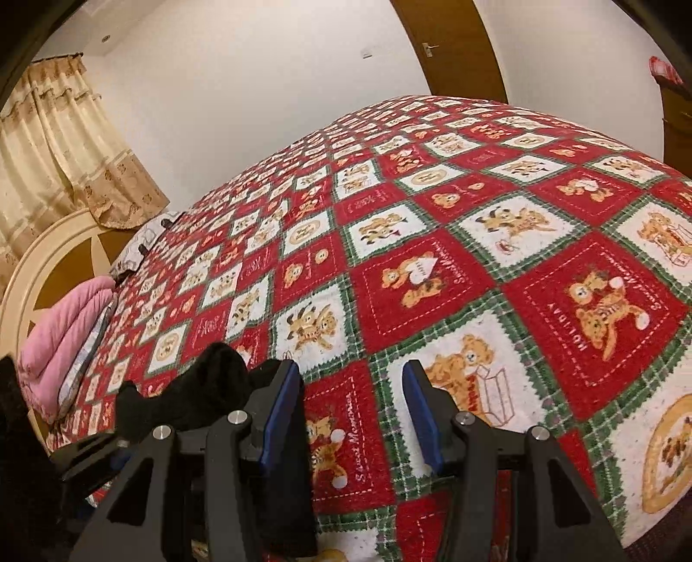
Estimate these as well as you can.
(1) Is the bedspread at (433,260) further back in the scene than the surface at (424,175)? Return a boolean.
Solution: false
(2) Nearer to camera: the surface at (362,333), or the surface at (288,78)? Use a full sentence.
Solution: Depth-wise, of the surface at (362,333) and the surface at (288,78), the nearer is the surface at (362,333).
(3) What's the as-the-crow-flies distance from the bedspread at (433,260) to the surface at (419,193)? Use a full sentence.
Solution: Going straight from the bedspread at (433,260) to the surface at (419,193) covers 0.147 metres.
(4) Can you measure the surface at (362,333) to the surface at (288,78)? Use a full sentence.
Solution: The distance from the surface at (362,333) to the surface at (288,78) is 2.376 metres.
